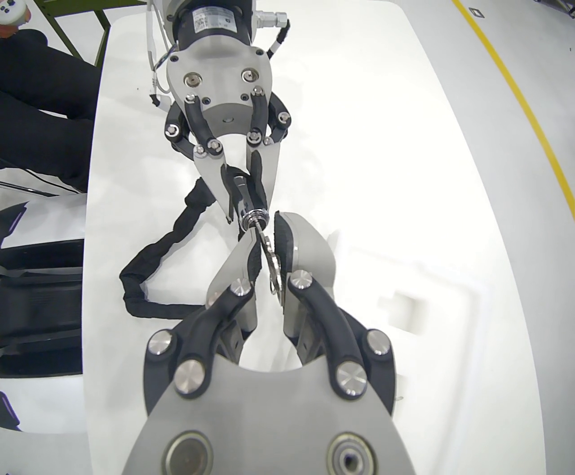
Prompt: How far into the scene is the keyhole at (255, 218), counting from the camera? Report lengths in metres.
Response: approximately 0.135 metres

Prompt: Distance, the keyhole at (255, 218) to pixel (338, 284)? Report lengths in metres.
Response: approximately 0.150 metres

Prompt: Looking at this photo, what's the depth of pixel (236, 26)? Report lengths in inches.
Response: approximately 5.8 inches

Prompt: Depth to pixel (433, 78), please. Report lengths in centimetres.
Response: approximately 36.6 centimetres

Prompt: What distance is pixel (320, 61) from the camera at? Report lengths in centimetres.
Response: approximately 36.0 centimetres

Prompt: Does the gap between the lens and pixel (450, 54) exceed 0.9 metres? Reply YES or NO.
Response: YES

